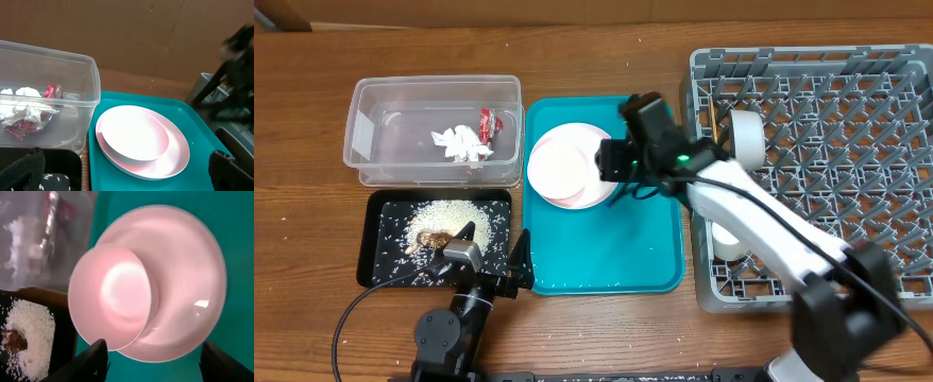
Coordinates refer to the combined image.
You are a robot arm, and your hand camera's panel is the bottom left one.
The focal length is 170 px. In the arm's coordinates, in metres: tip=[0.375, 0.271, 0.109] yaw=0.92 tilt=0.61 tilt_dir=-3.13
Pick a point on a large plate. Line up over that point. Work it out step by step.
Large plate: at (184, 270)
Where the gripper would land: (191, 320)
Gap right in the image ≈ -0.008 m
Gap up in the image ≈ 0.057 m
Image right, in the arm's axes = (cos(yaw), sin(yaw)) = (cos(0.92), sin(0.92)) = (0.606, 0.796)
Image up, in the arm's axes = (-sin(yaw), cos(yaw)) = (-0.796, 0.606)
Move = gap right × image right + gap up × image up = -0.008 × (0.606, 0.796) + 0.057 × (-0.796, 0.606) = (-0.050, 0.028) m
New position = tip + move = (0.375, 0.271) + (-0.050, 0.028) = (0.325, 0.299) m
Distance to move = √((-0.050)² + 0.028²) = 0.057 m
Lined up before the move (within 0.02 m)? 0.057 ≥ 0.02, so no
